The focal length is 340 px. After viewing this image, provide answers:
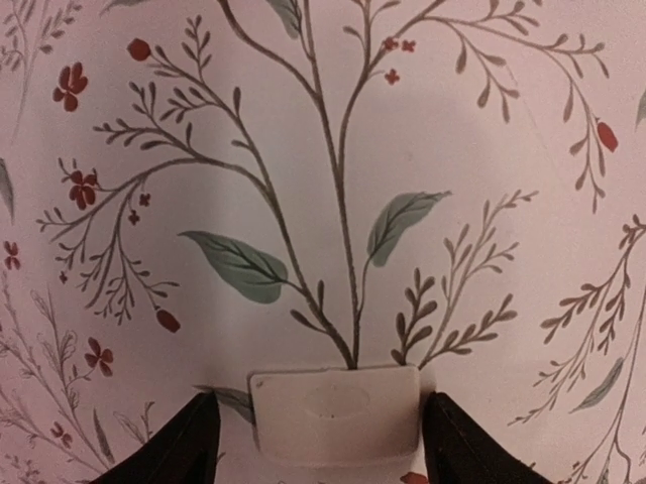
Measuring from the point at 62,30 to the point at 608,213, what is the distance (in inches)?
7.68

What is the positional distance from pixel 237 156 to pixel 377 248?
4.4cm

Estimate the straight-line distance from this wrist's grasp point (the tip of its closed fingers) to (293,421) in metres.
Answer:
0.011

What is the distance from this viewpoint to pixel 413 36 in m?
0.080

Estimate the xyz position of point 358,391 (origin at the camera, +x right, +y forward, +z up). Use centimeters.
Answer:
(1.1, 9.4, -4.6)

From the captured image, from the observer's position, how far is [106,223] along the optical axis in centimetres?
9.2

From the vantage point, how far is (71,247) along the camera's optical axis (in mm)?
94

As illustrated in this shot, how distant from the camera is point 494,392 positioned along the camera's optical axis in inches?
3.64

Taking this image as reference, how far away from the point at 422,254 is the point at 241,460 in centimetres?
9.2

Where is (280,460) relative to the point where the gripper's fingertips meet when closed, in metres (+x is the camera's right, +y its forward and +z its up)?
(-0.014, 0.007, -0.023)

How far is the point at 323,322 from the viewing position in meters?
0.092

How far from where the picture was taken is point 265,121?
0.085 meters

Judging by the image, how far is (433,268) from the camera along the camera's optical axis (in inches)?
3.47

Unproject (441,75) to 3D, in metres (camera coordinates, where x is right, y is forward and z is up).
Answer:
(0.032, 0.081, 0.043)

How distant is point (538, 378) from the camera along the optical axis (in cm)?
9.1

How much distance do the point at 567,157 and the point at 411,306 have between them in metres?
0.064

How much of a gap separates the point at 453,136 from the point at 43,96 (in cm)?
13.4

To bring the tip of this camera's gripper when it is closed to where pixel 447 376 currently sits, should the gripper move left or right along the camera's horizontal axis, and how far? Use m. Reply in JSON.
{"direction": "right", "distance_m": 0.038}

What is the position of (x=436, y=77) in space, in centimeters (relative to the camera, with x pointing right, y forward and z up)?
(3.1, 8.1, 4.2)

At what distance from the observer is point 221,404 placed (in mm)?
98

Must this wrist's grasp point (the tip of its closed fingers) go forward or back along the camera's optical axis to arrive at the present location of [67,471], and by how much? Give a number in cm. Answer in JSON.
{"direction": "forward", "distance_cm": 1.9}

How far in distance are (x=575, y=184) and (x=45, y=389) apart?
0.210 meters
